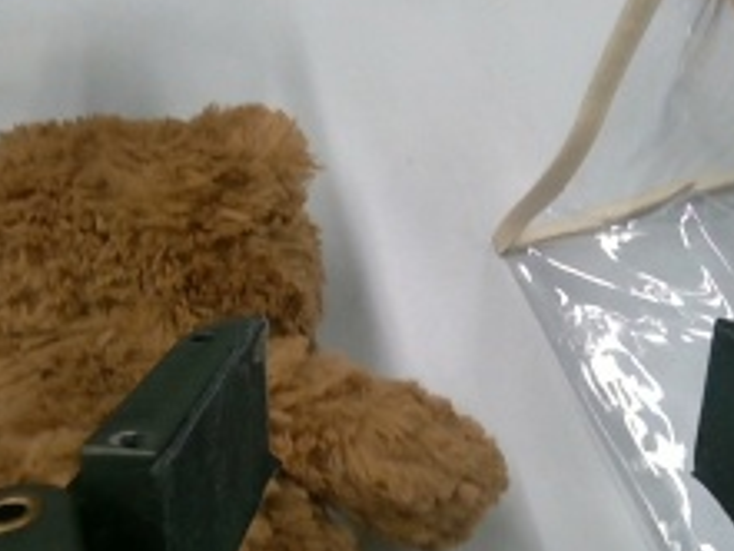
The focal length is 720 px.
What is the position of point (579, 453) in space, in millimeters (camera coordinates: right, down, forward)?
(86, 72, 284)

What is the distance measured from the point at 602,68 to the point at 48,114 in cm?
31.8

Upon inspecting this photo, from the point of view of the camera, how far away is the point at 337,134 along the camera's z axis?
412 millimetres

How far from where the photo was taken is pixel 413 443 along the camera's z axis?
0.651 feet

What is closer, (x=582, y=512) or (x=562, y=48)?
(x=582, y=512)

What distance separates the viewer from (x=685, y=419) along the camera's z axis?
0.953ft

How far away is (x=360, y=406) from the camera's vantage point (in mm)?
199

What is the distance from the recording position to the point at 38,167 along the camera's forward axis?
22.3cm

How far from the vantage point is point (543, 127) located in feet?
1.346

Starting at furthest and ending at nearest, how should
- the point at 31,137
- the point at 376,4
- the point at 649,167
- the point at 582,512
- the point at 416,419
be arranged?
the point at 376,4, the point at 649,167, the point at 582,512, the point at 31,137, the point at 416,419

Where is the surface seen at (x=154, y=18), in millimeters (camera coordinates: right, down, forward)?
(-137, -167, 488)

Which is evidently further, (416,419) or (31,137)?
(31,137)

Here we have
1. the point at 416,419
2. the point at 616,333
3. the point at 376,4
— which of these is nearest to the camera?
the point at 416,419

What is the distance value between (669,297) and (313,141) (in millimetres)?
206

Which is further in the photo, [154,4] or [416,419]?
[154,4]

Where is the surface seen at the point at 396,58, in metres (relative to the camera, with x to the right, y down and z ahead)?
(0.019, -0.134, 0.455)

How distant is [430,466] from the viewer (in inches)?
7.80

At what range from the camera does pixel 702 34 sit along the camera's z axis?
46.3cm

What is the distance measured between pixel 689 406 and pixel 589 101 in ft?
0.444

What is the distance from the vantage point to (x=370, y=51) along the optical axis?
1.510 ft

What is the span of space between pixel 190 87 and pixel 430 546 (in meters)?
0.324

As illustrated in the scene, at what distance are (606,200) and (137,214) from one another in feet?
0.810

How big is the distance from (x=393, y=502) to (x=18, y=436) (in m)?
0.095
